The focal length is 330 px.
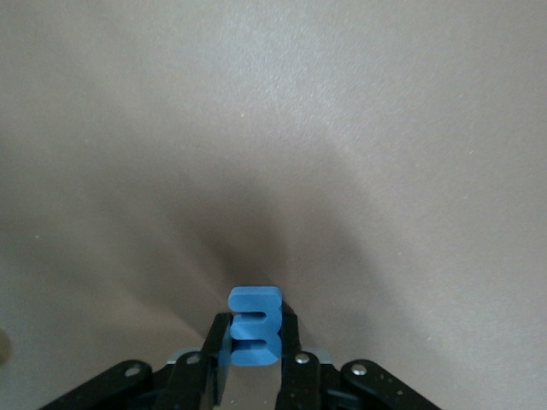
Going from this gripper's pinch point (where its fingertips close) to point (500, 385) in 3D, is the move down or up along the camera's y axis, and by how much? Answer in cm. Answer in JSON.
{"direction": "down", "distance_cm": 3.0}

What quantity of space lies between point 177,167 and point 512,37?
15.5 centimetres

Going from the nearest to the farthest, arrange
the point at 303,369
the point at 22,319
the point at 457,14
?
the point at 303,369
the point at 457,14
the point at 22,319

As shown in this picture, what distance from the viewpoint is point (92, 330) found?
163 millimetres

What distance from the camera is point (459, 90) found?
0.473 ft

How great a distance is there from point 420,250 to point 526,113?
0.252ft

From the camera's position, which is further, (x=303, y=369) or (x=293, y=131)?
(x=293, y=131)

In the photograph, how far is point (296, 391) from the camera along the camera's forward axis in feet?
0.304

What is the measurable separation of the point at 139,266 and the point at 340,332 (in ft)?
0.340

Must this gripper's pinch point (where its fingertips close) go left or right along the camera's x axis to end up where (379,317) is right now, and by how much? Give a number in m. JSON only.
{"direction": "right", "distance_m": 0.062}

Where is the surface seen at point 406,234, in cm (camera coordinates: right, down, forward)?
(6.1, 1.2, 15.6)

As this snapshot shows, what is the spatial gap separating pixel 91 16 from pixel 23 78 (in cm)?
4.0

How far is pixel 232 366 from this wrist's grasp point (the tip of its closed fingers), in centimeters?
2.2

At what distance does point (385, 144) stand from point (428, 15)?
0.056 m

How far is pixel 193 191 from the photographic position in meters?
0.151

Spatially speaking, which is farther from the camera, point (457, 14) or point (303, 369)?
point (457, 14)

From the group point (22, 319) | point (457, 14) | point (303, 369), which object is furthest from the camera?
point (22, 319)

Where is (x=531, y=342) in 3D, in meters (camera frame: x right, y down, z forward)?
(0.130, 0.068, 0.167)

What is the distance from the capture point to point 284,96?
0.472ft

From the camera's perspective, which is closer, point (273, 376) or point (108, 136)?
point (108, 136)

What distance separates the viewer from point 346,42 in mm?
140

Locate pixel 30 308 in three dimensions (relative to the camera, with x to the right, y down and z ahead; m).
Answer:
(-0.120, 0.049, 0.161)

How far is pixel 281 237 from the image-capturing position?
0.156 meters

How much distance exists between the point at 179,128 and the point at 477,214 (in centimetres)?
14.3

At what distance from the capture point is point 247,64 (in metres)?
0.141

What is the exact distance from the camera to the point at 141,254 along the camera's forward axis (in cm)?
15.6

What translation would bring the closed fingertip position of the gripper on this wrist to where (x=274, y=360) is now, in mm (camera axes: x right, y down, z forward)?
(10, 8, -12)
